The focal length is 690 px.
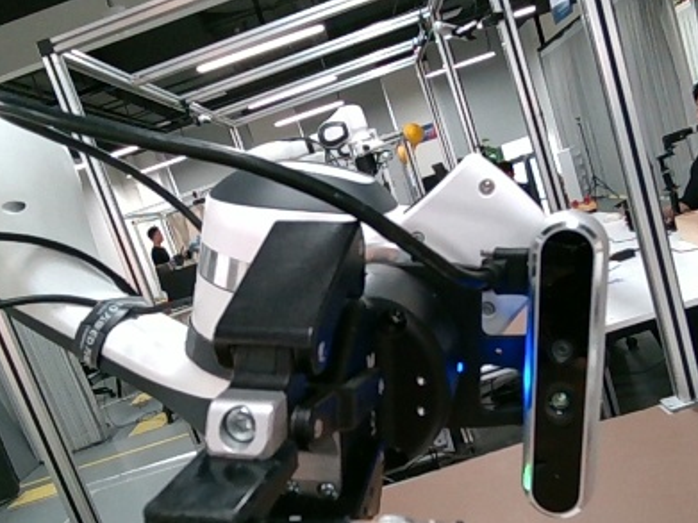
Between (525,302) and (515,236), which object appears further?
(515,236)

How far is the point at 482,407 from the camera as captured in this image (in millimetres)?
227

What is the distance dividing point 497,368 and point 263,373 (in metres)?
0.098

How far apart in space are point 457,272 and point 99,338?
243 millimetres

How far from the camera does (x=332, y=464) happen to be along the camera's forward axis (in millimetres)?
191

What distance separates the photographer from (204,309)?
0.286m

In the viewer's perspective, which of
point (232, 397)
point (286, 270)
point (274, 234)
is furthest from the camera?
point (274, 234)

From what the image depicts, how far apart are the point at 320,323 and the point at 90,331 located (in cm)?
26.1

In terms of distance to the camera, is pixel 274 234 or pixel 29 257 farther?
pixel 29 257

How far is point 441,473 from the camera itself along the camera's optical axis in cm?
125.7

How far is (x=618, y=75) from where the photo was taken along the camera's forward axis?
1150 millimetres

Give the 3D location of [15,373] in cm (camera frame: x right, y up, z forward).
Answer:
(-63.2, -21.4, 130.2)

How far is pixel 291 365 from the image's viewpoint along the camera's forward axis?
0.532 ft

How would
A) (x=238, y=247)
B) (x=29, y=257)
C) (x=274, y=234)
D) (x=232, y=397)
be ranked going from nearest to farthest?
1. (x=232, y=397)
2. (x=274, y=234)
3. (x=238, y=247)
4. (x=29, y=257)

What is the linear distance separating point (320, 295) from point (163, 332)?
0.232 meters

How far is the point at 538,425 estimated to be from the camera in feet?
0.672

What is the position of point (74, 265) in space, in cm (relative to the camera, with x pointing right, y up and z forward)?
(-16.3, -0.3, 41.6)

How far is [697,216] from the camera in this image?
8.129 feet

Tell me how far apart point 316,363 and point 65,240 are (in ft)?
1.006

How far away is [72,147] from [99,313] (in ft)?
0.325

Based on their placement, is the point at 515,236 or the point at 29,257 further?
the point at 29,257

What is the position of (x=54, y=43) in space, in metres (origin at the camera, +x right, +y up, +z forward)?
(-0.838, 0.615, 2.046)

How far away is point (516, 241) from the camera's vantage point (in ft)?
0.786
